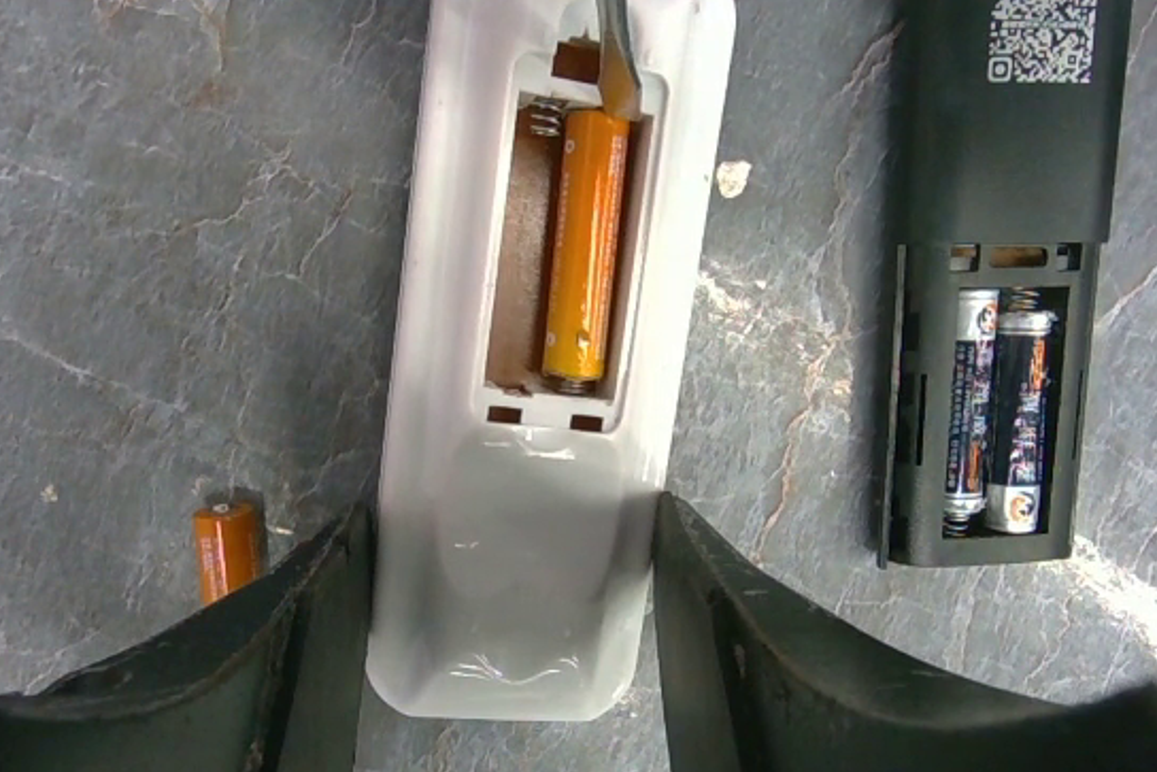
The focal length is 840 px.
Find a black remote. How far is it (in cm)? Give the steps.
Location: (1026, 118)
Opposite edges: (895, 225), (1105, 242)
Apparent span = sqrt((1105 - 895)^2 + (242 - 225)^2) = 211 px
Physical span: about 3.7 cm
Depth = focal length * physical span / apparent span = 840 * 3.7 / 211 = 14.7 cm
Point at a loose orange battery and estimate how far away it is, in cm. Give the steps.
Location: (226, 549)
Opposite edges: (196, 556), (259, 549)
Apparent span = sqrt((259 - 196)^2 + (556 - 549)^2) = 63 px
Physical span: about 1.1 cm
Depth = focal length * physical span / apparent span = 840 * 1.1 / 63 = 14.7 cm
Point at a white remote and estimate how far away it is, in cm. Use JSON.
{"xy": [449, 330], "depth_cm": 13.3}
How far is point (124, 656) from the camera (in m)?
0.084
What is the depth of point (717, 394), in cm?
15.8
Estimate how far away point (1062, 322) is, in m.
0.151
